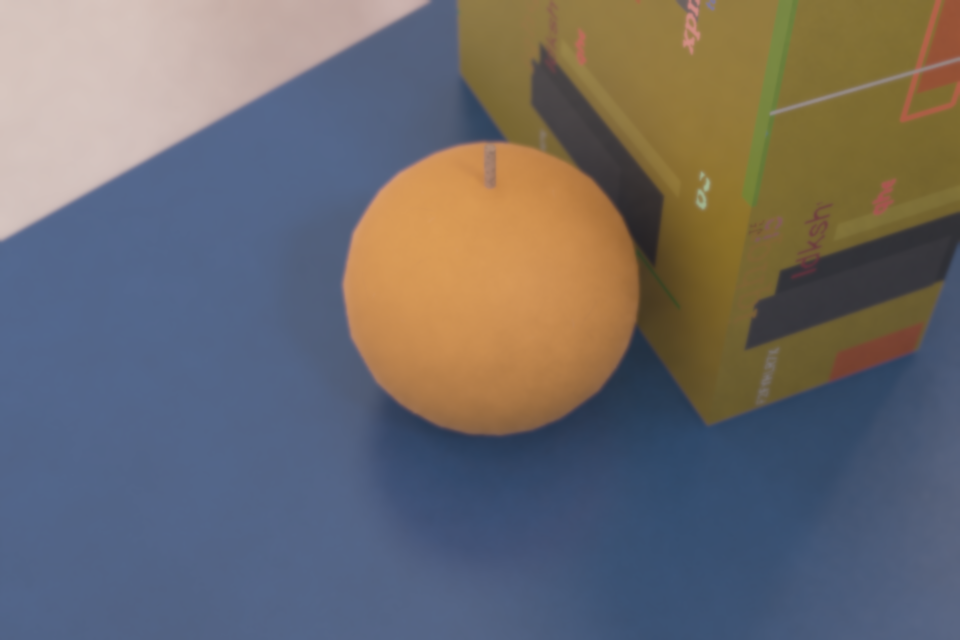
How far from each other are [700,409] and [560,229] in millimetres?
67

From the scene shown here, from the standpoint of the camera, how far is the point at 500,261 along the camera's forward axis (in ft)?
0.809

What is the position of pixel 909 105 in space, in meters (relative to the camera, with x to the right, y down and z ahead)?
(0.084, -0.042, 0.236)

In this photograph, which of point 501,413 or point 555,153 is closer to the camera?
point 501,413

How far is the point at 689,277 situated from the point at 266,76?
331 mm

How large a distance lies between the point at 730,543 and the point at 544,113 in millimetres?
129

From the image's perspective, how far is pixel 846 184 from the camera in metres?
0.245

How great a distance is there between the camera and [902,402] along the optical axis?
0.966ft

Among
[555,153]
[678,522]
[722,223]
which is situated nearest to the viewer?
[722,223]

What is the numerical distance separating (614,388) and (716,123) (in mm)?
82

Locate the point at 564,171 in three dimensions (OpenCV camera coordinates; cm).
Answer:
(1.9, -3.3, 26.6)

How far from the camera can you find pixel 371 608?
0.258m

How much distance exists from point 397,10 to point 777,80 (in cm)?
40.5

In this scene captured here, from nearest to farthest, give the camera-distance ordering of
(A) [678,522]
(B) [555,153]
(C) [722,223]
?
(C) [722,223] < (A) [678,522] < (B) [555,153]

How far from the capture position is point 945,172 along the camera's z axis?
10.09 inches

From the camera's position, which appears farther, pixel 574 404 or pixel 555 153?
pixel 555 153

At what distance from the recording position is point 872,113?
23.3 cm

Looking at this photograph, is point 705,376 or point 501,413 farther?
point 705,376

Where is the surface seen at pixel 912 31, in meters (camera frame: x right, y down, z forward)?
(0.080, -0.053, 0.221)

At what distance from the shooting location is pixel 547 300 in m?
0.248

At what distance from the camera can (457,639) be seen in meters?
0.253

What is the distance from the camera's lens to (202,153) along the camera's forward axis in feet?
1.195

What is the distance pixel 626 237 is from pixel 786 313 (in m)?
0.040
